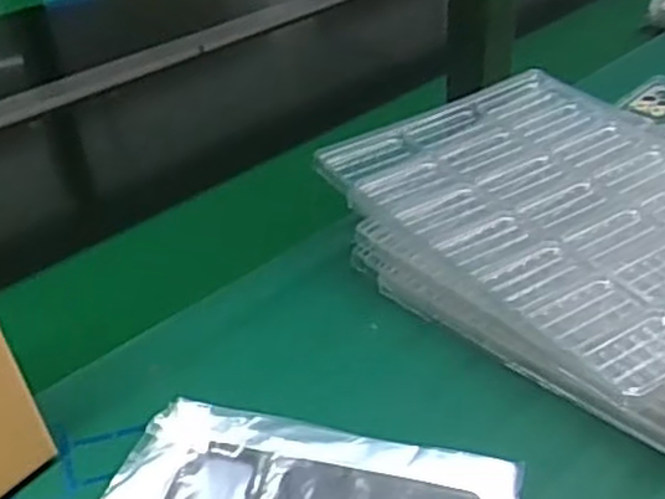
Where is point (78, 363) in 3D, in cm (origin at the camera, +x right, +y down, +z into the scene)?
(-16.9, 7.6, 56.8)

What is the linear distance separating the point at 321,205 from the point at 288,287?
0.11m

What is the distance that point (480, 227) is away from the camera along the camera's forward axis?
0.55m

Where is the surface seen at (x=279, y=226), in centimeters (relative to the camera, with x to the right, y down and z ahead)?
(-4.2, -1.8, 68.1)

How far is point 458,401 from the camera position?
51.1 centimetres

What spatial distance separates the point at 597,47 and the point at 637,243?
2.006 ft

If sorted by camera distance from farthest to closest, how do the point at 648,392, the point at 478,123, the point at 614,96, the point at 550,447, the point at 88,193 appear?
the point at 88,193
the point at 614,96
the point at 478,123
the point at 550,447
the point at 648,392

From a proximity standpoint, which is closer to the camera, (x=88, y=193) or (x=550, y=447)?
(x=550, y=447)

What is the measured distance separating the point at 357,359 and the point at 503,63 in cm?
29.3

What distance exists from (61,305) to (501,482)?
1.151 ft

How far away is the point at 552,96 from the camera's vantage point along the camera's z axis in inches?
26.68

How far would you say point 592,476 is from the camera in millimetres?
456

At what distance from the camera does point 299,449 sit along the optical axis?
44.0 cm

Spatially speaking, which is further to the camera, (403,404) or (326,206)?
(326,206)

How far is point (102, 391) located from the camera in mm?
547

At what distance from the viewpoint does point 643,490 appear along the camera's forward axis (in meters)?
0.45

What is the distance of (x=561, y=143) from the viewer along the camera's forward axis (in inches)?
24.58

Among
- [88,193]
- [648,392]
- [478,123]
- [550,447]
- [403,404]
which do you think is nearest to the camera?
[648,392]

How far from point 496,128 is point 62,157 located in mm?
1018

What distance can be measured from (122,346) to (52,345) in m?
0.05

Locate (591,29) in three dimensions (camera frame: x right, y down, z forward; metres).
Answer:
(0.342, -0.291, 1.088)

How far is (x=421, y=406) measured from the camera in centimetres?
51.4

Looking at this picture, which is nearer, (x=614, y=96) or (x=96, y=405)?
(x=96, y=405)
